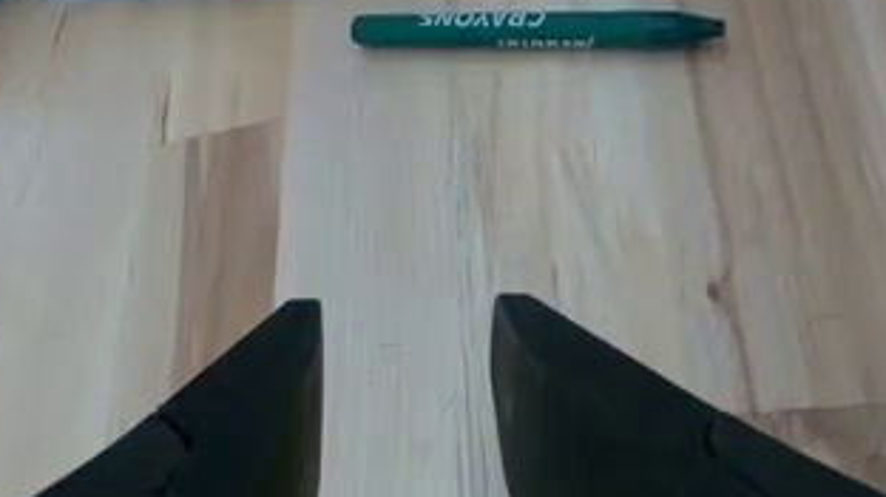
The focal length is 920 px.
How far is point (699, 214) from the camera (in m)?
0.18
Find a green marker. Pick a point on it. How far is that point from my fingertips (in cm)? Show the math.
Where the fingertips would meet: pixel (413, 345), depth ≈ 11.0 cm
Green marker: pixel (455, 29), depth ≈ 22.4 cm
Forward = object depth - fingertip depth = 22.4 - 11.0 = 11.4 cm
Right of the fingertips ≈ 2.1 cm
Down from the fingertips ≈ -5.6 cm
Total distance = √(forward² + right² + down²) = √(11.4² + 2.1² + (-5.6)²) = 12.9 cm
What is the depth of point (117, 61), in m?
0.28
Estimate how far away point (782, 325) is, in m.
0.17
